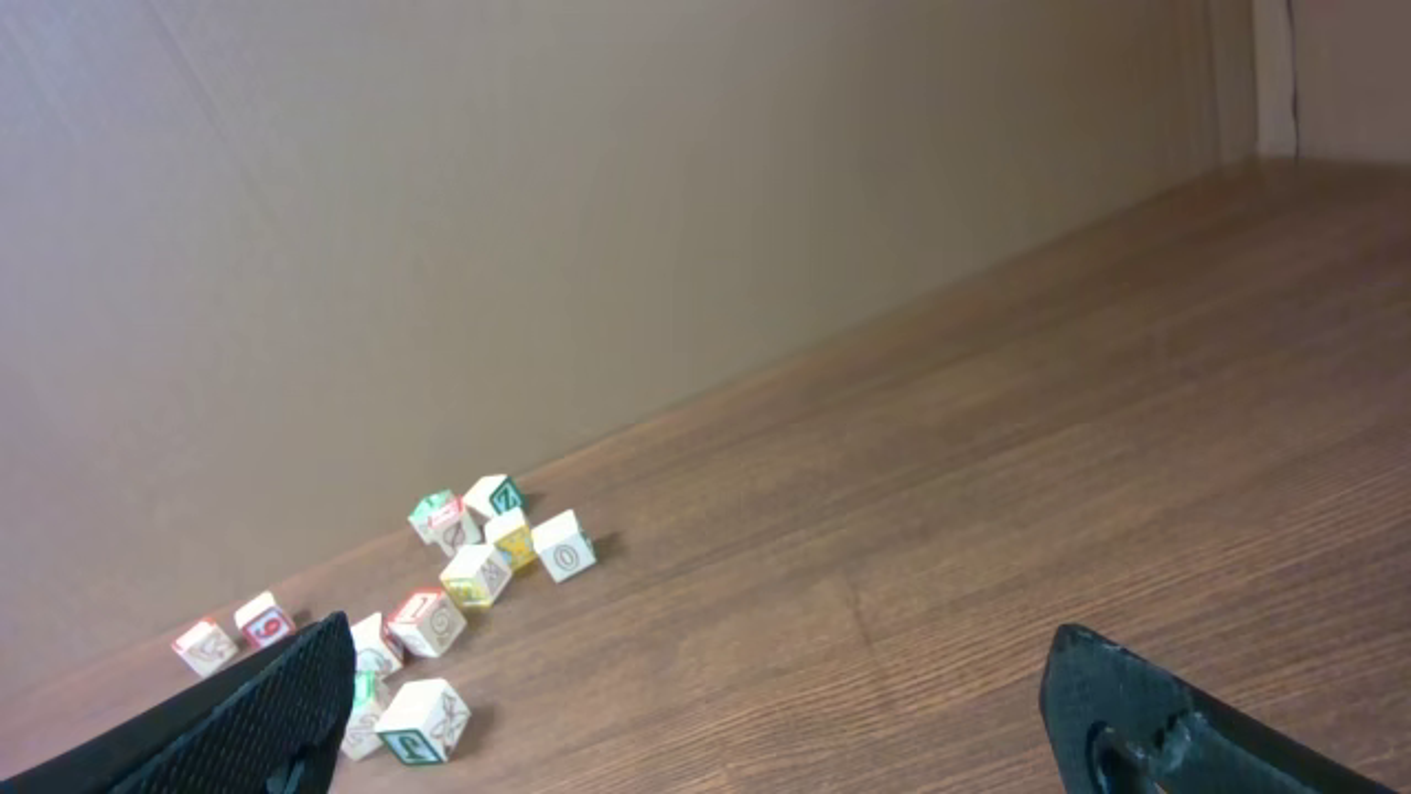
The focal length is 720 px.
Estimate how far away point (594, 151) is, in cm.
55.5
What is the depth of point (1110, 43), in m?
0.562
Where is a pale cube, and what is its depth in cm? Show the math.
Position in the image: (561, 541)
Edges: (549, 519), (577, 572)
Apparent size = √((577 - 549)² + (572 - 519)²) = 60 px
Real size ≈ 3.9 cm
Depth = focal length · real size / apparent size = 720 · 3.9 / 60 = 46.8 cm
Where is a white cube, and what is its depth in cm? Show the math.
Position in the image: (424, 720)
Edges: (393, 699), (456, 744)
Apparent size = √((456 - 393)² + (744 - 699)²) = 77 px
Real size ≈ 4.1 cm
Depth = focal length · real size / apparent size = 720 · 4.1 / 77 = 38.3 cm
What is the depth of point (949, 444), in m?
0.426
